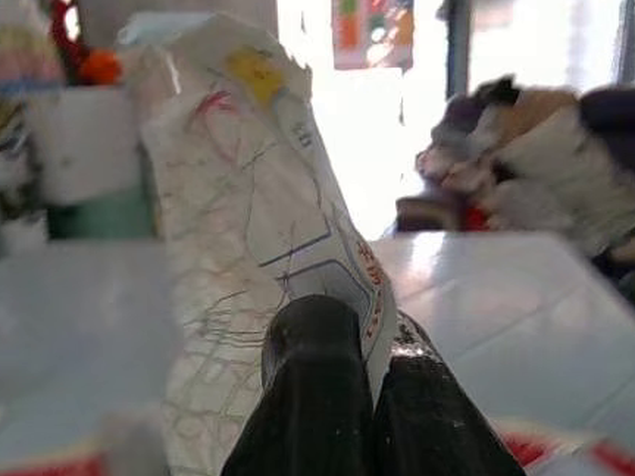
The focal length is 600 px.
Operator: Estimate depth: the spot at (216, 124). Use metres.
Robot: Approximately 0.127 metres.
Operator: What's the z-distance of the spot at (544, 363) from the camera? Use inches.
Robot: Looks like 18.9 inches.
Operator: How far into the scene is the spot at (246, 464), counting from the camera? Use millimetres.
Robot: The spot at (246, 464) sits about 61 millimetres away.
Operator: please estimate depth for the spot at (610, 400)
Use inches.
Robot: The camera is 16.6 inches from the spot at (610, 400).
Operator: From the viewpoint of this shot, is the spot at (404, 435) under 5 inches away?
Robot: yes
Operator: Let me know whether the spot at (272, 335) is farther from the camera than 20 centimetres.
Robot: no
